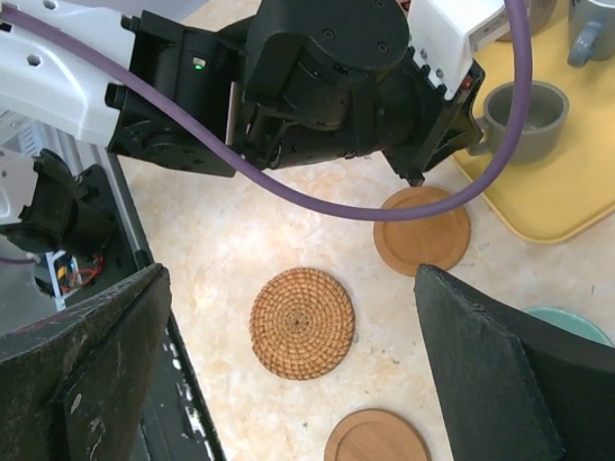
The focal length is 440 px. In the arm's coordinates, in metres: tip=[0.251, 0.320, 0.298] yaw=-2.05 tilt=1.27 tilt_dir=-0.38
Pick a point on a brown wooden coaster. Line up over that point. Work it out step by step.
Brown wooden coaster: at (371, 441)
Where the gripper would land: (393, 342)
Gap right in the image ≈ -0.024 m
Gap up in the image ≈ -0.081 m
Image right, in the arm's axes = (cos(yaw), sin(yaw)) = (cos(-2.05), sin(-2.05)) = (-0.461, -0.887)
Image up, in the arm's axes = (-sin(yaw), cos(yaw)) = (0.887, -0.461)
Move = gap right × image right + gap up × image up = -0.024 × (-0.461, -0.887) + (-0.081) × (0.887, -0.461) = (-0.061, 0.059) m
Goal = tip + move = (0.251, 0.320) + (-0.061, 0.059) = (0.190, 0.379) m
Distance to move = √((-0.061)² + 0.059²) = 0.085 m
Already lined up (within 0.02 m)? 0.085 ≥ 0.02, so no
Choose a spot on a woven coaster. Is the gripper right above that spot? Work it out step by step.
Woven coaster: at (301, 314)
Where the gripper would land: (393, 342)
Gap right in the image ≈ -0.087 m
Gap up in the image ≈ 0.029 m
Image right, in the arm's axes = (cos(yaw), sin(yaw)) = (cos(-2.05), sin(-2.05)) = (-0.461, -0.887)
Image up, in the arm's axes = (-sin(yaw), cos(yaw)) = (0.887, -0.461)
Move = gap right × image right + gap up × image up = -0.087 × (-0.461, -0.887) + 0.029 × (0.887, -0.461) = (0.066, 0.064) m
Goal = tip + move = (0.251, 0.320) + (0.066, 0.064) = (0.317, 0.384) m
Distance to move = √(0.066² + 0.064²) = 0.092 m
Lined up (within 0.02 m)? 0.092 ≥ 0.02, so no
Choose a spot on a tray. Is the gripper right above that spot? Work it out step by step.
Tray: at (606, 160)
Where the gripper would land: (393, 342)
Gap right in the image ≈ 0.203 m
Gap up in the image ≈ 0.148 m
Image right, in the arm's axes = (cos(yaw), sin(yaw)) = (cos(-2.05), sin(-2.05)) = (-0.461, -0.887)
Image up, in the arm's axes = (-sin(yaw), cos(yaw)) = (0.887, -0.461)
Move = gap right × image right + gap up × image up = 0.203 × (-0.461, -0.887) + 0.148 × (0.887, -0.461) = (0.038, -0.248) m
Goal = tip + move = (0.251, 0.320) + (0.038, -0.248) = (0.289, 0.072) m
Distance to move = √(0.038² + (-0.248)²) = 0.251 m
Lined up (within 0.02 m)? 0.251 ≥ 0.02, so no
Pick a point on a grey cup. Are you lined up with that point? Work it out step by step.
Grey cup: at (549, 106)
Where the gripper would land: (393, 342)
Gap right in the image ≈ 0.154 m
Gap up in the image ≈ 0.184 m
Image right, in the arm's axes = (cos(yaw), sin(yaw)) = (cos(-2.05), sin(-2.05)) = (-0.461, -0.887)
Image up, in the arm's axes = (-sin(yaw), cos(yaw)) = (0.887, -0.461)
Move = gap right × image right + gap up × image up = 0.154 × (-0.461, -0.887) + 0.184 × (0.887, -0.461) = (0.092, -0.221) m
Goal = tip + move = (0.251, 0.320) + (0.092, -0.221) = (0.343, 0.099) m
Distance to move = √(0.092² + (-0.221)²) = 0.239 m
Lined up (within 0.02 m)? 0.239 ≥ 0.02, so no
